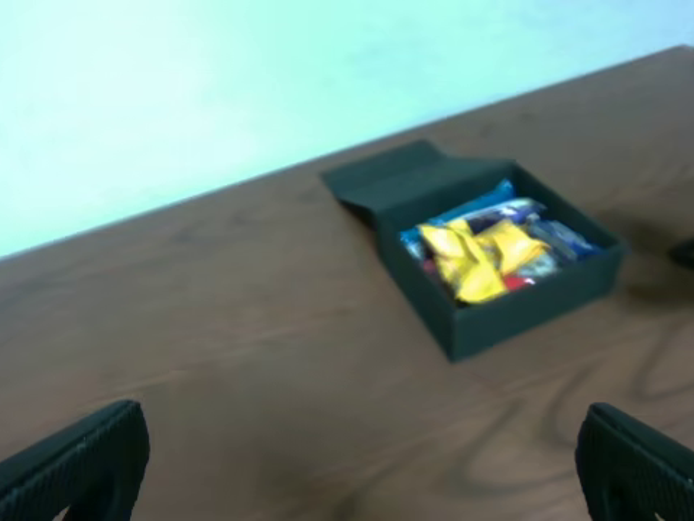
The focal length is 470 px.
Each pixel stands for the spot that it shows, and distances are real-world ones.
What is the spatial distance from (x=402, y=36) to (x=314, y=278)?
0.429 m

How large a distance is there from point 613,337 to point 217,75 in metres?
0.621

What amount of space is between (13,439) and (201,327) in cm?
21.5

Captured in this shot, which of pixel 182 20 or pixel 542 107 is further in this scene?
pixel 542 107

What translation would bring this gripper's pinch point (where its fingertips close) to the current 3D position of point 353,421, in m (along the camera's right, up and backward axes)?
(0.005, -0.121, -0.355)

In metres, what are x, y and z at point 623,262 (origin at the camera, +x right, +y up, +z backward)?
(0.329, -0.003, -0.548)

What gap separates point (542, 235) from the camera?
1.703ft

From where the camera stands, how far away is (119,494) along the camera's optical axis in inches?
3.44

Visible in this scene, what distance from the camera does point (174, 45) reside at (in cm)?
64.7

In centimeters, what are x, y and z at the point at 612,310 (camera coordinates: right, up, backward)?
(28.8, -5.4, -50.1)

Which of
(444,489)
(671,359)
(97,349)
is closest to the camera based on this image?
(444,489)

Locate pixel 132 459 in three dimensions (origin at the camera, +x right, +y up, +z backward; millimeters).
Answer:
(-42, -39, -92)

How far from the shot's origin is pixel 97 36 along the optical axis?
61.1cm

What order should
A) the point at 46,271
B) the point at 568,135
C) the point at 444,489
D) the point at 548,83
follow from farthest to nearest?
1. the point at 548,83
2. the point at 568,135
3. the point at 46,271
4. the point at 444,489

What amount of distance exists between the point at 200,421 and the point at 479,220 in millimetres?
370

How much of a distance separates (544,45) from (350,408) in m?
0.755

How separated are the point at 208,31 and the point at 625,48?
79.9 cm

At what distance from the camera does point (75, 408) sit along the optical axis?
505 mm

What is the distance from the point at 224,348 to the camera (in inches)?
21.19

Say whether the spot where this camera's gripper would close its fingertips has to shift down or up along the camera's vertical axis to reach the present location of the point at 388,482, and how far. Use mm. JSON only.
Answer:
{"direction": "down", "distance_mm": 158}

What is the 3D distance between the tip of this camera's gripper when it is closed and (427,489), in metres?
0.347

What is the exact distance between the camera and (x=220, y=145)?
75.6cm

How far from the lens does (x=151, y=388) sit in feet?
1.674

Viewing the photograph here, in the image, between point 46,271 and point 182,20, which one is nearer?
point 182,20

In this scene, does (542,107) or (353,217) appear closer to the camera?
(353,217)

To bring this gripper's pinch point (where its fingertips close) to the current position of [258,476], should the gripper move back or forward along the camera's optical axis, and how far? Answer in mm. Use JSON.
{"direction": "forward", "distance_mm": 328}

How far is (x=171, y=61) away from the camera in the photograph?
65.9 centimetres
